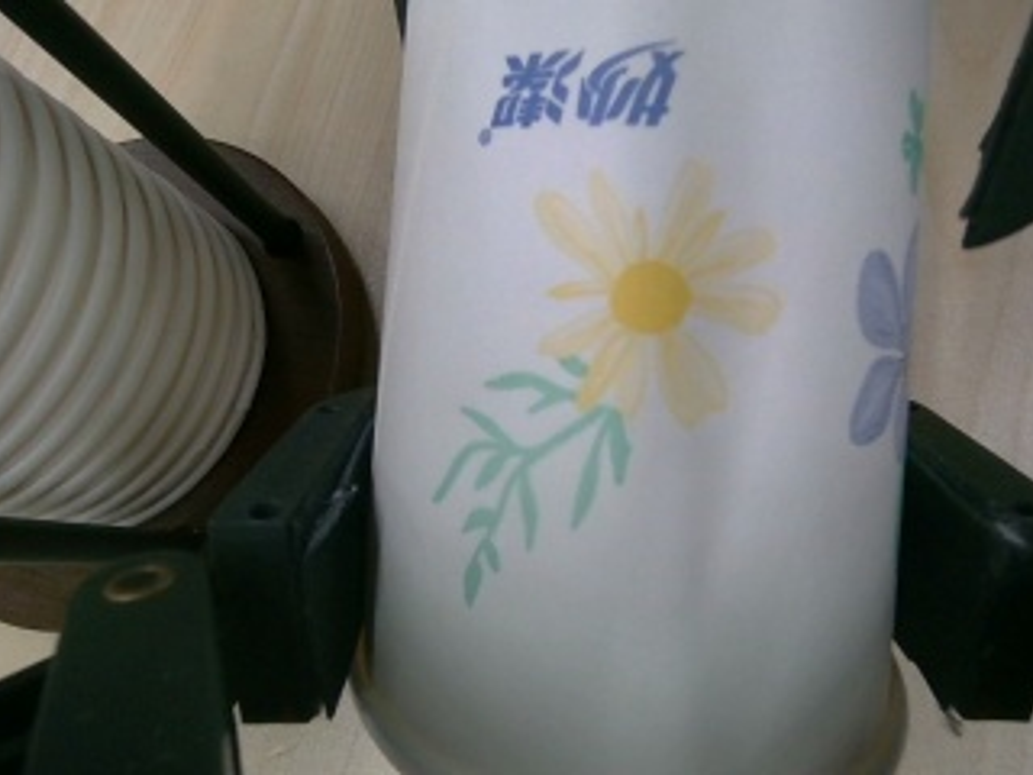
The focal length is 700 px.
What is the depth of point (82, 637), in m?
0.052
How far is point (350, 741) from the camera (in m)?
0.120
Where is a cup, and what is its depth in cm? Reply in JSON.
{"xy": [650, 405], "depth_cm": 4.9}
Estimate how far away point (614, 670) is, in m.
0.051
